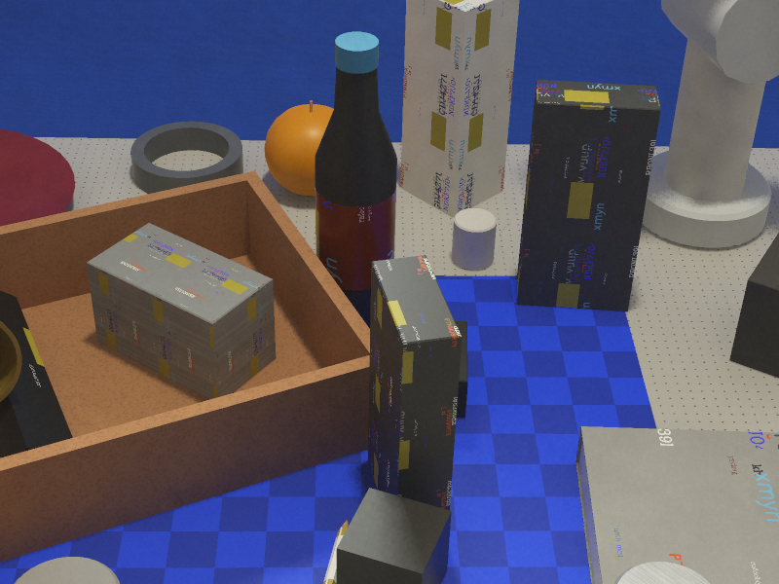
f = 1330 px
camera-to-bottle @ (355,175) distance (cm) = 94.3
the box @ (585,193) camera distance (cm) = 99.2
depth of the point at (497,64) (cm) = 110.3
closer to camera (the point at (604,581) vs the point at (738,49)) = point at (604,581)
